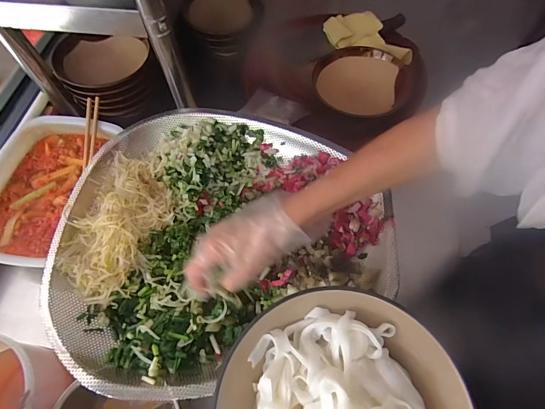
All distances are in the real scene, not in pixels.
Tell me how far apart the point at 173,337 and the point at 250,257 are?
13.6cm

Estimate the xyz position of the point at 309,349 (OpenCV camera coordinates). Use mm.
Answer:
(33, 130, 308)

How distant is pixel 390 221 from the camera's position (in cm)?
43.6

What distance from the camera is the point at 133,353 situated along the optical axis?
0.399 metres

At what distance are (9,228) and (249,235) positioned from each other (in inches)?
17.90

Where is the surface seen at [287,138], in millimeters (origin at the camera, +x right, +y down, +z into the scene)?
(23, -102, 528)

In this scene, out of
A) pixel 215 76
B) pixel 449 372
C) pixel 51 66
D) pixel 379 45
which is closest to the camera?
pixel 449 372

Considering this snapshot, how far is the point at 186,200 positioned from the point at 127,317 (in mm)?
177

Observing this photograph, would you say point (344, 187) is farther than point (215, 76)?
No

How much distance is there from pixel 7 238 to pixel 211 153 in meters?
0.368

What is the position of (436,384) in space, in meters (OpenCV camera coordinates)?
(0.141, 0.155, 0.295)

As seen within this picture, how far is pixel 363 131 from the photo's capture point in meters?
0.680

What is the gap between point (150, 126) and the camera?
21.68 inches

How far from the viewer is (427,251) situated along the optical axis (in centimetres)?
68.9

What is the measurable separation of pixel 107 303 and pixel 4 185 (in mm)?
353

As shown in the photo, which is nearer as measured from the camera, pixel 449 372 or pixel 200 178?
pixel 449 372

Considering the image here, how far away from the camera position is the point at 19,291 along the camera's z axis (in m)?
0.577

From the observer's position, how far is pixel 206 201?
51.2 centimetres

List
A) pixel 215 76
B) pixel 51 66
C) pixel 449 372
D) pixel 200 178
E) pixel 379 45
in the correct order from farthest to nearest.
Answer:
pixel 215 76
pixel 379 45
pixel 51 66
pixel 200 178
pixel 449 372

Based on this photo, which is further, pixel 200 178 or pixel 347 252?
pixel 200 178

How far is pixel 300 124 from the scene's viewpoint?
2.259 feet

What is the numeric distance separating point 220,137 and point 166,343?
309 millimetres

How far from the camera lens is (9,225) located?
568 mm
